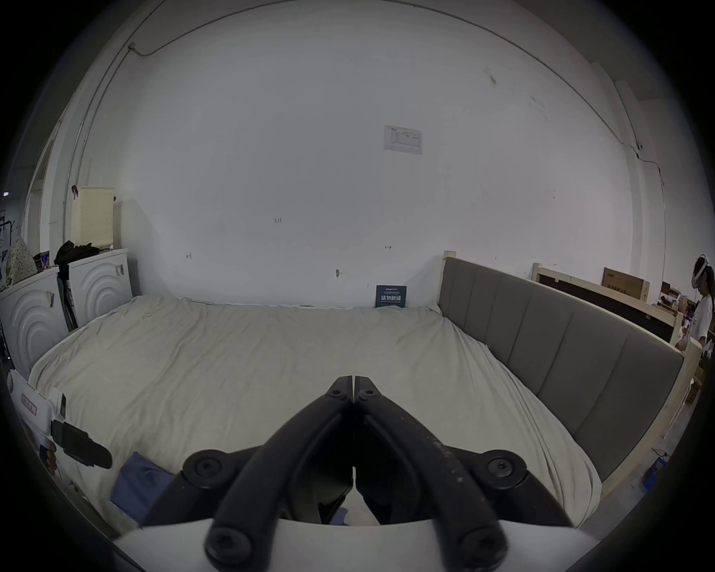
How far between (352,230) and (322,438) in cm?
111.1

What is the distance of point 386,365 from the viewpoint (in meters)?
0.61

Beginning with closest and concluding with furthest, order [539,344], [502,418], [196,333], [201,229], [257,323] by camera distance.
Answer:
[502,418] → [539,344] → [196,333] → [257,323] → [201,229]

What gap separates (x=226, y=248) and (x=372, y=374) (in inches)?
41.97

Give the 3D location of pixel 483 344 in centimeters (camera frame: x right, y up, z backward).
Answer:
(45.1, -20.6, -65.4)

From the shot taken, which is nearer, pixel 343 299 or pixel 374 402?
pixel 374 402

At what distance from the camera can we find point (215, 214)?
1022 millimetres

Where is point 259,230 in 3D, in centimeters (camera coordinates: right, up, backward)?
(-54.8, 31.4, -107.2)

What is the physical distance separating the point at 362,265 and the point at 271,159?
796 millimetres

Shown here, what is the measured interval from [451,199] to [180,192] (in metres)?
1.69

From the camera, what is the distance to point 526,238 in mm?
1172

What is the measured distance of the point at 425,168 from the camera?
1047mm

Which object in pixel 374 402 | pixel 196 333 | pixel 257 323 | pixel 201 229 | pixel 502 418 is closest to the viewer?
pixel 374 402

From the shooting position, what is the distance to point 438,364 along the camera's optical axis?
1.993 feet

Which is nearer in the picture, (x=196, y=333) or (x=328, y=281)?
(x=196, y=333)

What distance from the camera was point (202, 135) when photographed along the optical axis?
2.848 feet

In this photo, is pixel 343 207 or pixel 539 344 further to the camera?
pixel 343 207

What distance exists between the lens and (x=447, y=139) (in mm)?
1001

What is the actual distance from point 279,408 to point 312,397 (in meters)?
0.09

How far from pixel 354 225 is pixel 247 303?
2.548 ft

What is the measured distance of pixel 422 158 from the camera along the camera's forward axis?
40.57 inches

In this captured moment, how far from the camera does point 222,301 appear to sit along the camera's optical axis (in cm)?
115.0

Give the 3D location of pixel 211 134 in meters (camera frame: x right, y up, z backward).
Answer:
(-0.911, 0.948, -0.876)
